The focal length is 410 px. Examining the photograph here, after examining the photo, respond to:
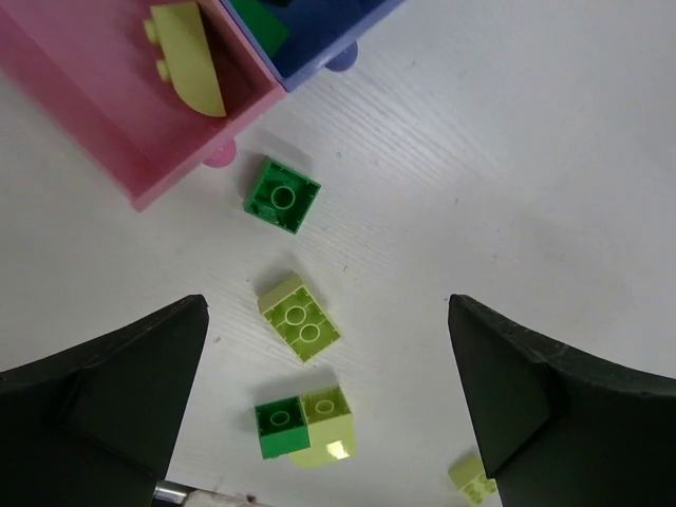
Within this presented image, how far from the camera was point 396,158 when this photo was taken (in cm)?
25.9

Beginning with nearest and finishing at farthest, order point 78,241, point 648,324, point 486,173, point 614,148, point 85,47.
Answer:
point 85,47, point 78,241, point 486,173, point 614,148, point 648,324

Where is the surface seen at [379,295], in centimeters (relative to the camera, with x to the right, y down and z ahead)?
(2.7, 2.5, 28.9)

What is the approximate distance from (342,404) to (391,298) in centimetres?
8.1

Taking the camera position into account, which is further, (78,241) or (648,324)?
(648,324)

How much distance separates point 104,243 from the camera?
22.7cm

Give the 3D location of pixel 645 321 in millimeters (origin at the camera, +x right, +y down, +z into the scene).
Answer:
(285, 58, 382)

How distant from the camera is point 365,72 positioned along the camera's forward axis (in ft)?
0.773

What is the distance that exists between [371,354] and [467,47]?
0.213 metres

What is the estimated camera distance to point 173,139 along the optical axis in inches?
8.48

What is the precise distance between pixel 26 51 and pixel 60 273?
112 mm

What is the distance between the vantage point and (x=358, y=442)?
0.331 metres

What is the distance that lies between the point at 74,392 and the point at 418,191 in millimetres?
229

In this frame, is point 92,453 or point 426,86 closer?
point 92,453

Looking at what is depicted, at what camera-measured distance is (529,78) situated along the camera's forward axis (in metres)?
0.265

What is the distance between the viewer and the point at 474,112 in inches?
10.34

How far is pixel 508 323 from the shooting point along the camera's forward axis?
11.0 cm
